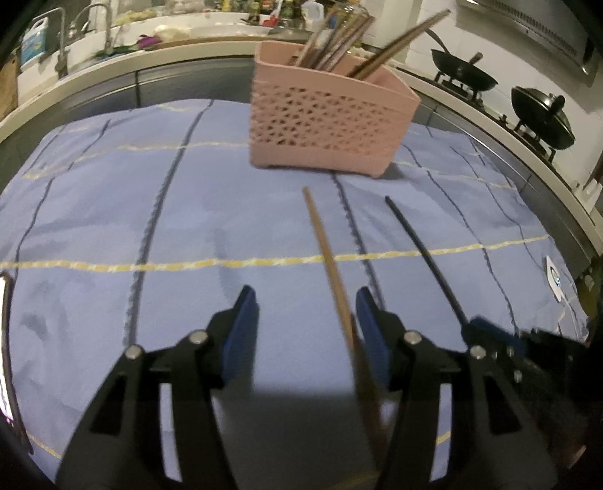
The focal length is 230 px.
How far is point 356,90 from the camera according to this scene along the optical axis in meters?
0.167

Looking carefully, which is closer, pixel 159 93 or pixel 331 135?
pixel 331 135

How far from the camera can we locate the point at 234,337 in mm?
80

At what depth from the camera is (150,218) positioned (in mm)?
152

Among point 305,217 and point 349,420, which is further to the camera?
point 305,217

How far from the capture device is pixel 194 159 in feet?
0.682

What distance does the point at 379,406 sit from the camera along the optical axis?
10.7cm

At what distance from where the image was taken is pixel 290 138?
200 millimetres

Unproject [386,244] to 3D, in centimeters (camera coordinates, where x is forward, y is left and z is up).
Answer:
(19.0, -6.8, -0.5)

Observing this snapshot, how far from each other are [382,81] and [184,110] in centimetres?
29.0

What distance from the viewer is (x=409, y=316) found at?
0.495 ft

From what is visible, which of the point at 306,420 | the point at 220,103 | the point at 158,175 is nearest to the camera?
the point at 306,420

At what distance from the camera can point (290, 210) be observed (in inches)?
7.45

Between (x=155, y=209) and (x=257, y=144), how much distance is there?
10.8cm

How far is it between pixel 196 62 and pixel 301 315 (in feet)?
2.035

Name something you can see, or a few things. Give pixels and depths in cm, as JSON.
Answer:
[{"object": "brown chopstick", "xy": [328, 256], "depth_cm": 16.8}]

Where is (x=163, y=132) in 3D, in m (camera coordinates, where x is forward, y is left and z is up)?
(0.232, 0.179, 0.133)

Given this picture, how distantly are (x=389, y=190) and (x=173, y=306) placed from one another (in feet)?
0.753
